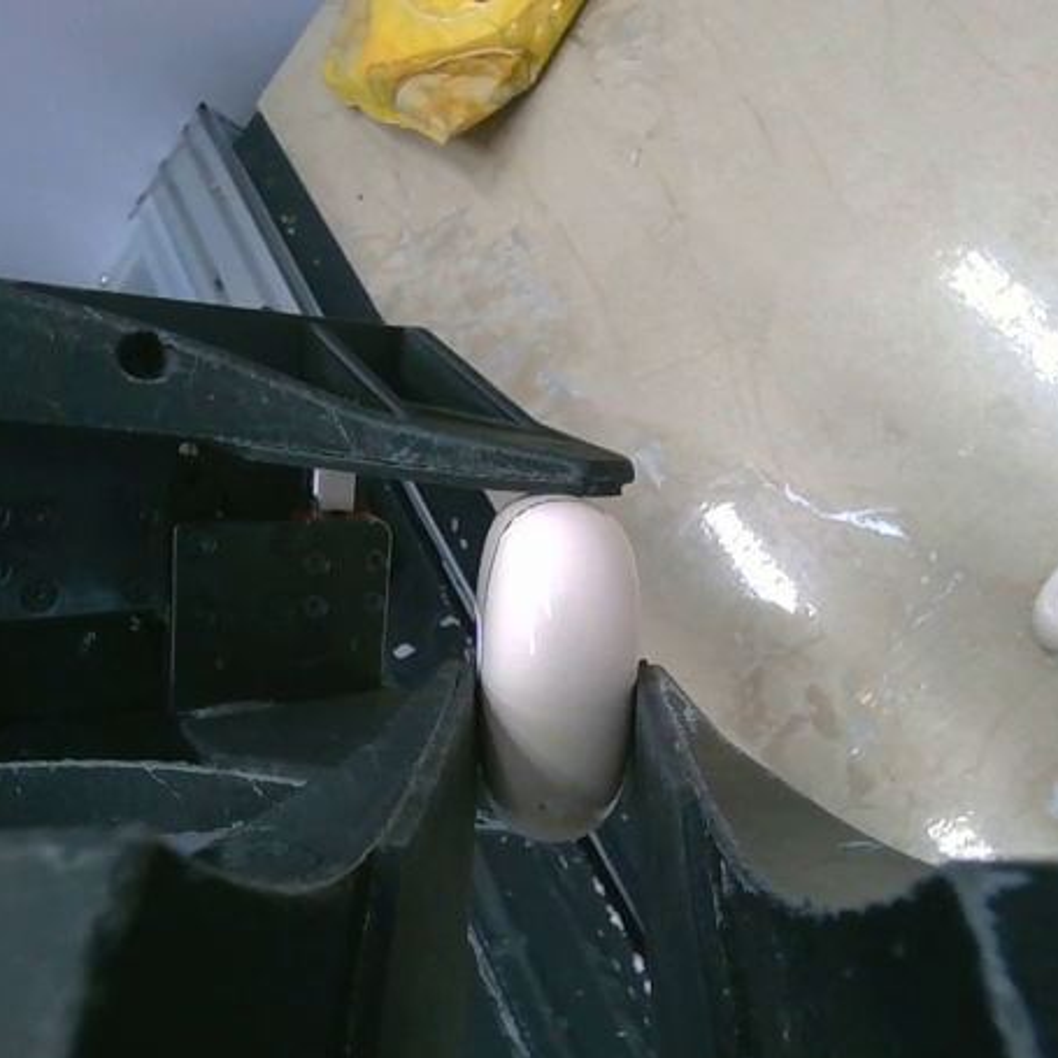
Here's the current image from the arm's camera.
Q: What's the grasp width for the separate white oval pod at pixel column 556, row 587, in centimeters? Return JSON.
A: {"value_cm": 2.3}
Q: Please, the length of the separate white oval pod at pixel column 556, row 587, in centimeters? Return JSON.
A: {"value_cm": 5.1}
Q: What's the depth of the separate white oval pod at pixel column 556, row 587 in this frame, in centimeters? Return JSON.
A: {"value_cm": 12.9}
